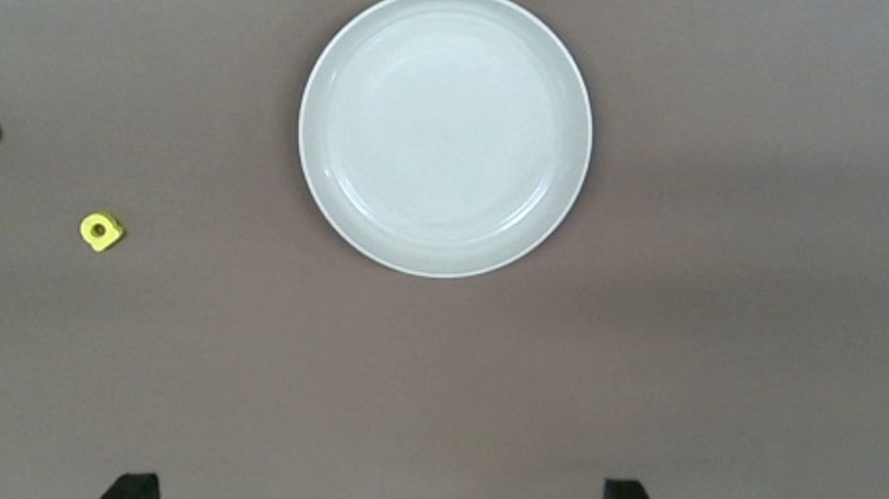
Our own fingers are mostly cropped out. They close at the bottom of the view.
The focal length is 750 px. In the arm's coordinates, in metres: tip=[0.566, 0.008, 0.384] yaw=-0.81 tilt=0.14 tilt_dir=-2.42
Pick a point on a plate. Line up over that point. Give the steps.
Plate: at (443, 113)
Going straight down, the gripper lands at: (419, 170)
Offset right in the picture ~ 0.017 m
Offset up in the picture ~ 0.040 m
Picture right, in the arm's axes = (cos(yaw), sin(yaw)) = (cos(-0.81), sin(-0.81)) = (0.689, -0.724)
Picture up, in the arm's axes = (-sin(yaw), cos(yaw)) = (0.724, 0.689)
Move = offset right * picture right + offset up * picture up = 0.017 * (0.689, -0.724) + 0.040 * (0.724, 0.689) = (0.041, 0.015) m
Target = tip + move = (0.566, 0.008) + (0.041, 0.015) = (0.607, 0.023) m
Length of the move = sqrt(0.041**2 + 0.015**2) = 0.044 m
Lined up already (within 0.02 m)? 0.044 >= 0.02, so no
